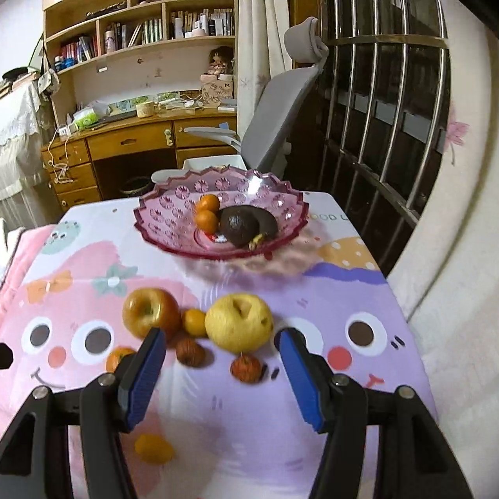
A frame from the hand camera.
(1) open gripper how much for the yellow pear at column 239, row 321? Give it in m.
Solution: Somewhere near 0.070 m.
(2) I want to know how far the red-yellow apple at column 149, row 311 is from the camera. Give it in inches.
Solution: The red-yellow apple at column 149, row 311 sits about 9.8 in away.
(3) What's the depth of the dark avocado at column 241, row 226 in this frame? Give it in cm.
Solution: Depth: 35.2 cm.
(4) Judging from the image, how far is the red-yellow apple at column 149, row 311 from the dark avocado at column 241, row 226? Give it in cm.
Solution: I get 18.4 cm.
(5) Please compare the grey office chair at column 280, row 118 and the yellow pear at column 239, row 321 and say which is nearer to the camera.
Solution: The yellow pear is closer to the camera.
